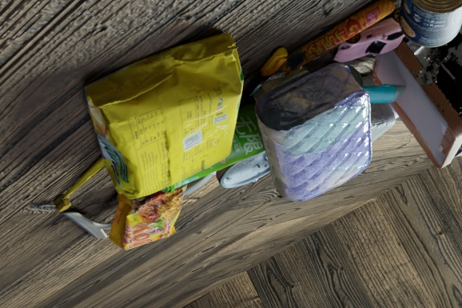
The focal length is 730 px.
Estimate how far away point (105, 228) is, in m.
1.162
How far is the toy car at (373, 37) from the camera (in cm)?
93.0
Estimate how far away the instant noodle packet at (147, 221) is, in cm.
111.9
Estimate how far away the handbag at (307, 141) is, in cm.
92.0
